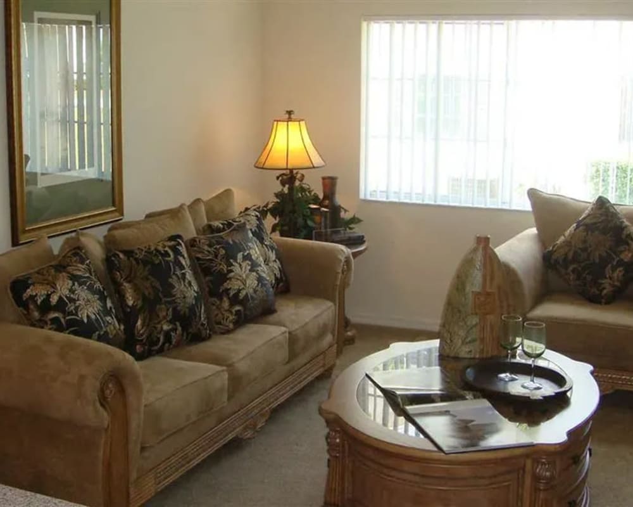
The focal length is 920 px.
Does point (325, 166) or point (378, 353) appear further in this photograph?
point (325, 166)

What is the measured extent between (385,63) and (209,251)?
210 centimetres

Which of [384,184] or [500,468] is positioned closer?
[500,468]

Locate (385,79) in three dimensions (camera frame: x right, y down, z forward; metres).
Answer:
(0.42, -1.06, 5.61)

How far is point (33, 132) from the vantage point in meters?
3.88

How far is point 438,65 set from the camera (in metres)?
5.45

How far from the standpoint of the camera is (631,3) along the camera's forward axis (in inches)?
196

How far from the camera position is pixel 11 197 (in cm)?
379

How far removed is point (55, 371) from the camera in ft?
9.60

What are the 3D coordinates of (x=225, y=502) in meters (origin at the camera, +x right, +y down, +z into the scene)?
(-0.34, 0.93, 3.44)

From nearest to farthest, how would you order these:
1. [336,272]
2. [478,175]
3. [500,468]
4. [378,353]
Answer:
1. [500,468]
2. [378,353]
3. [336,272]
4. [478,175]

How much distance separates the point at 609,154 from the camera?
17.0 ft

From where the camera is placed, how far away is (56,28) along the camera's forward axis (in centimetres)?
394

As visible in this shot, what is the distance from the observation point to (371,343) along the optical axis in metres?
5.39

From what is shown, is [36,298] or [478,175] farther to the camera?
[478,175]

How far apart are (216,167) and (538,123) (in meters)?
1.89

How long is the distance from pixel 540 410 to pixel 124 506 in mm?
1419

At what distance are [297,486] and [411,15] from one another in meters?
3.03

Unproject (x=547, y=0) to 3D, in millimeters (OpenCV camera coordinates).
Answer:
(1288, -1404, 5137)

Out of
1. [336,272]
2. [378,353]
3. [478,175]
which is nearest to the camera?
[378,353]

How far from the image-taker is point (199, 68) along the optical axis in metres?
5.16

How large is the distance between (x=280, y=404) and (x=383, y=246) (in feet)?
5.56

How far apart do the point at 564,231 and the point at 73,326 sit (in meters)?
2.67
